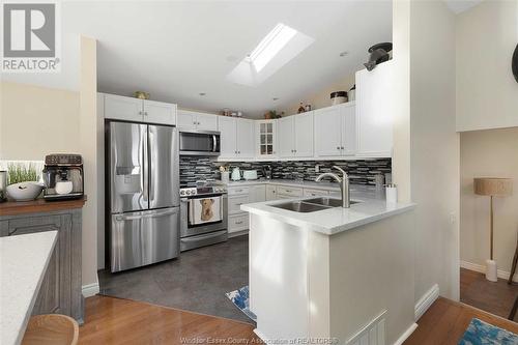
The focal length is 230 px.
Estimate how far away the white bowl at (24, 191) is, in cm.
184.0
